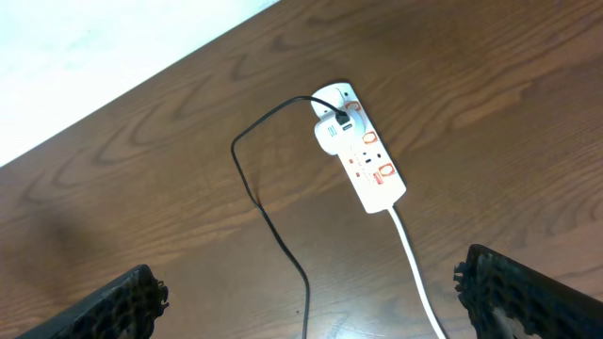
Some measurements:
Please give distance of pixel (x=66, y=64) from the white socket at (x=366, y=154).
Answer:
~51.7 centimetres
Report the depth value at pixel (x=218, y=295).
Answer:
~49.9 centimetres
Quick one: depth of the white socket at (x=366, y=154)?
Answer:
~44.9 centimetres
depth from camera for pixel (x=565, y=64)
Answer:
~42.2 centimetres
